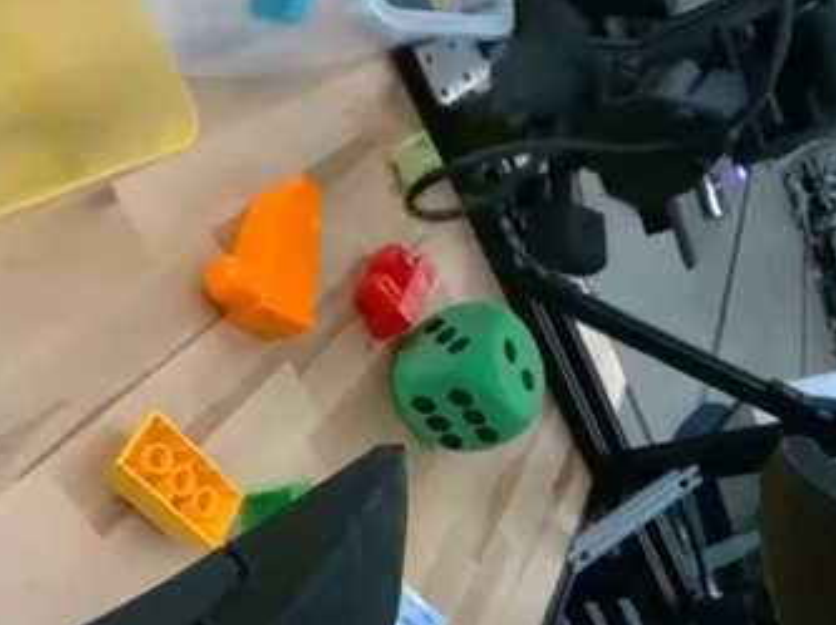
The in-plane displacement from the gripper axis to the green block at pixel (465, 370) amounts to 1.5 in to the left and 5.8 in down.
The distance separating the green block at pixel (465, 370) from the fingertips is 16.4 in.
